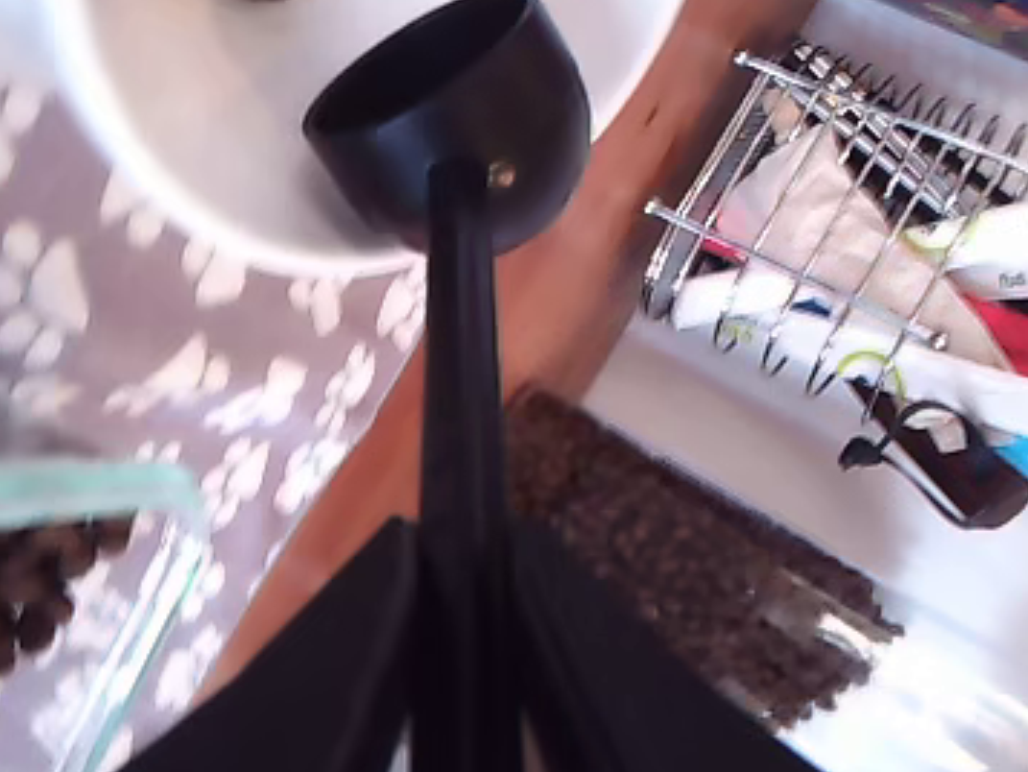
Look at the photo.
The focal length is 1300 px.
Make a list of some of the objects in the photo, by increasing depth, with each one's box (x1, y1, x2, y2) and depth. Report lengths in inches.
1. brown kibble: [58, 533, 98, 579]; 9.8 in
2. brown kibble: [17, 608, 58, 654]; 10.0 in

